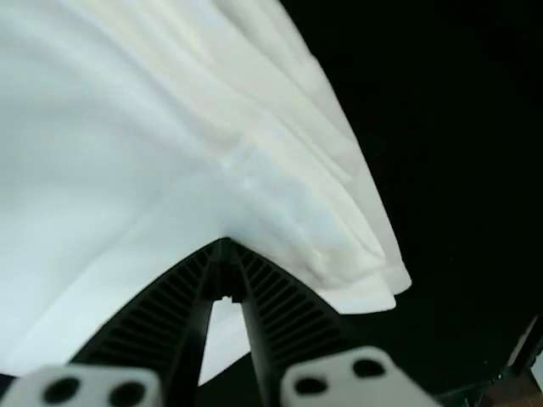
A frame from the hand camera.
Question: distance from camera to the surface at <131, 341>?
(A) 10cm (B) 17cm
Answer: A

Question: depth from camera for the surface at <283, 348>
(A) 42cm (B) 10cm (C) 20cm (D) 87cm
Answer: B

Question: I'm checking: the surface at <24, 210> further than 6.4cm from the camera?
(A) No (B) Yes
Answer: B

Question: Farther one, the surface at <73, 320> or the surface at <302, 393>?
(A) the surface at <73, 320> (B) the surface at <302, 393>
Answer: A

Question: Is the separation between the surface at <40, 306> and the camera under 20cm?
(A) Yes (B) No
Answer: A

Question: How far from the camera would you say the surface at <18, 305> is?
(A) 28cm (B) 15cm
Answer: B

Question: distance from the surface at <131, 341> to the surface at <302, 393>?
(A) 3cm (B) 5cm
Answer: B

Question: If you stretched a string from the surface at <24, 210> straight to the surface at <40, 306>, how long would it be?
(A) 2cm (B) 23cm (C) 5cm (D) 11cm
Answer: C

